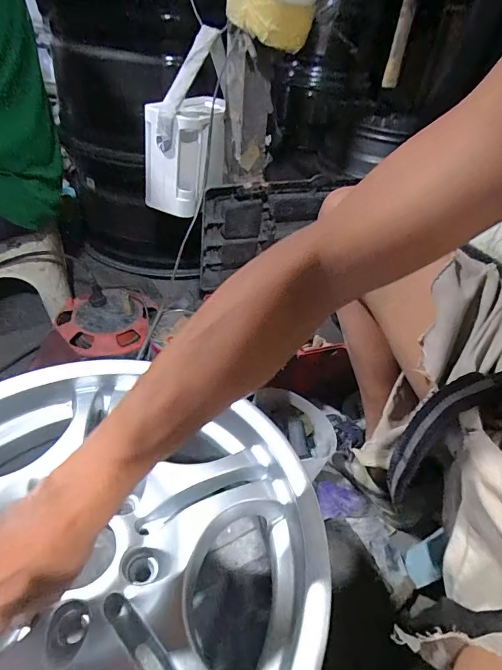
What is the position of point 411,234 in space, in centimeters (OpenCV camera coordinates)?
(9.9, -6.2, 25.4)

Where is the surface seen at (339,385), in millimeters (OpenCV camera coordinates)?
(180, 103, 840)

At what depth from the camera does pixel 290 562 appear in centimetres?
41.2

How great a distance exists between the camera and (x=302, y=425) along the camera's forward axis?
0.705 metres

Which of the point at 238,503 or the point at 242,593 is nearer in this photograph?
the point at 238,503

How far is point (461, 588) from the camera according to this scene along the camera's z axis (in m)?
0.339

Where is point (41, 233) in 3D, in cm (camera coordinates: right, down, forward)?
(-37.7, -18.2, 74.0)

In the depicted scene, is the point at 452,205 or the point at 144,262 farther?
the point at 144,262

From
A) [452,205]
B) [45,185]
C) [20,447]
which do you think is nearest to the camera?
[452,205]

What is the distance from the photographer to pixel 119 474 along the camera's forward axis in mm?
278

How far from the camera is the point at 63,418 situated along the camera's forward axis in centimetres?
54.2

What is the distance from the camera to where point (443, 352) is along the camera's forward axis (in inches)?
17.44

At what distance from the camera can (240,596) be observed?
52.9 cm

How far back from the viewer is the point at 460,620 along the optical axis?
0.317 m

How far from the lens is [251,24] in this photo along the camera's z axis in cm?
52.6

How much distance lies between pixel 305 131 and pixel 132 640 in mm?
1340

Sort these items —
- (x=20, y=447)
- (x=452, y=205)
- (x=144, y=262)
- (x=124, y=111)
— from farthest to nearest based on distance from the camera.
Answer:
(x=144, y=262) > (x=124, y=111) > (x=20, y=447) > (x=452, y=205)

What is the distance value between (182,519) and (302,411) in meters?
0.337

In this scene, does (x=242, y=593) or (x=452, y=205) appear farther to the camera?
(x=242, y=593)

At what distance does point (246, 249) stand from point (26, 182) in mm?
372

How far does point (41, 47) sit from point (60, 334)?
36.75 inches

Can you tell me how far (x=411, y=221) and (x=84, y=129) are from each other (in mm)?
843

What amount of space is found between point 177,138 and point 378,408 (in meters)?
0.491
